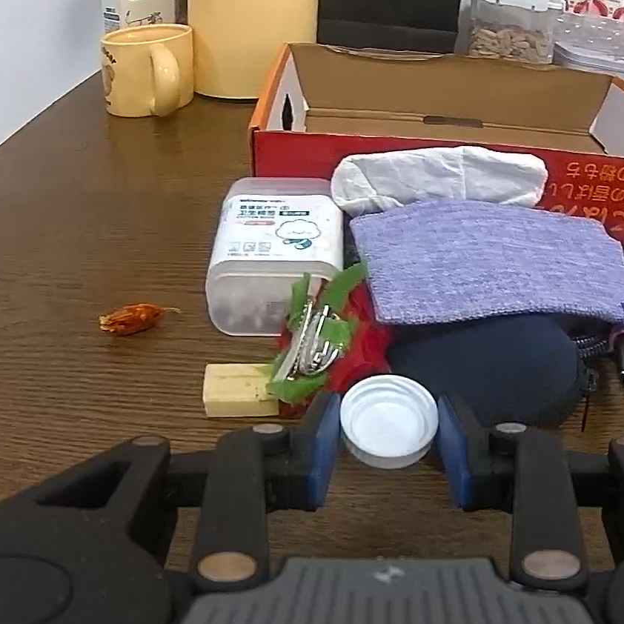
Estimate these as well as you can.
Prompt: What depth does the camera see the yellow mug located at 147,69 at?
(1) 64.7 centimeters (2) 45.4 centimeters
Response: (2) 45.4 centimeters

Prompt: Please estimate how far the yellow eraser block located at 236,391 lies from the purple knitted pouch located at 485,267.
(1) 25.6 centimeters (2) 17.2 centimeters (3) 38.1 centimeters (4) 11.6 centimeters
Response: (4) 11.6 centimeters

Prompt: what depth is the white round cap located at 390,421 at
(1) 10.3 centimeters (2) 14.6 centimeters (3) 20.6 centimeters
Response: (2) 14.6 centimeters

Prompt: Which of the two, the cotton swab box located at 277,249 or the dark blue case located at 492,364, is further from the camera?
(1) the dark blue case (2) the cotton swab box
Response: (2) the cotton swab box

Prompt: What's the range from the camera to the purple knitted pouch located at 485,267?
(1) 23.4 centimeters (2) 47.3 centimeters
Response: (1) 23.4 centimeters

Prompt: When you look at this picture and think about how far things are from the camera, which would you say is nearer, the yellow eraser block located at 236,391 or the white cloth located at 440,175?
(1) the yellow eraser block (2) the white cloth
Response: (1) the yellow eraser block

